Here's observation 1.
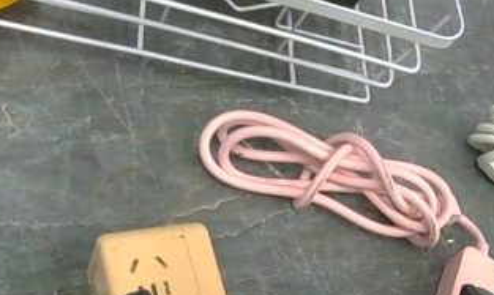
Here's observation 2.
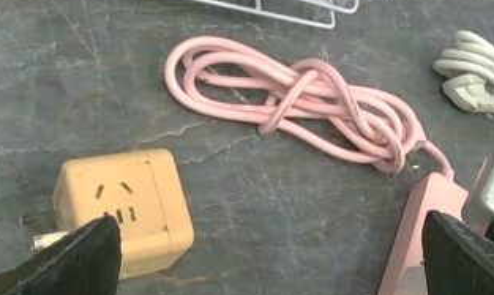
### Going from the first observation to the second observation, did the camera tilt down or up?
Down

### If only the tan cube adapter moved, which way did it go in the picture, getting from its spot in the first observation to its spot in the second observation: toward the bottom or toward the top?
Toward the top

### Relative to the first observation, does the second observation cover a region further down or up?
Down

